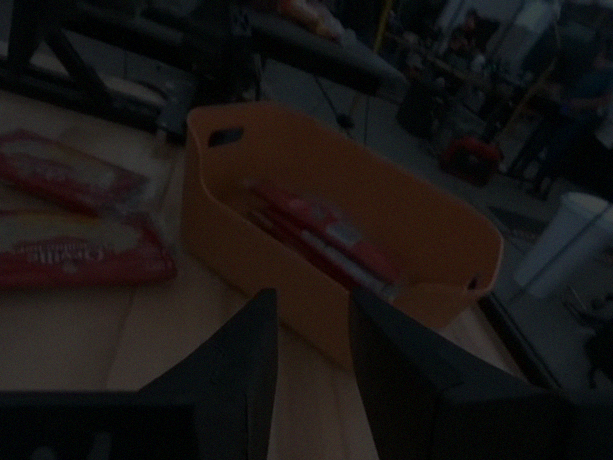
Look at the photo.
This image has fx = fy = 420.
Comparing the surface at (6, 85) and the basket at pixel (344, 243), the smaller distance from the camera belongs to the basket at pixel (344, 243).
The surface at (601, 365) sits 203 centimeters from the camera.
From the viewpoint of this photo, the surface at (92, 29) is 76 centimeters away.
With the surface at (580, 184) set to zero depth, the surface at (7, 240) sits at -416 centimeters.
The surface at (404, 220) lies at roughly 44 centimeters from the camera.
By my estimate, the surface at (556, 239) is 236 centimeters from the camera.
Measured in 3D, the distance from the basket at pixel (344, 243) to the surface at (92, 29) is 71 centimeters.
